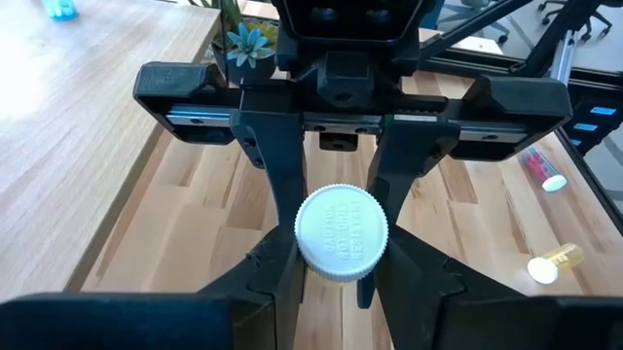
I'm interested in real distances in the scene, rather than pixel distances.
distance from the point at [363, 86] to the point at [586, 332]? About 11.6 centimetres.
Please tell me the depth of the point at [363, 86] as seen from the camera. About 13.7 centimetres.
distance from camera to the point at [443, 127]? About 14.2 centimetres.
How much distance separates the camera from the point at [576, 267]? About 35.7 centimetres.
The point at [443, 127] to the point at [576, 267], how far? About 34.8 centimetres.
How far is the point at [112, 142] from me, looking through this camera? About 19.9 centimetres.
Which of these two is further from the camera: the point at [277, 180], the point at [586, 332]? The point at [277, 180].
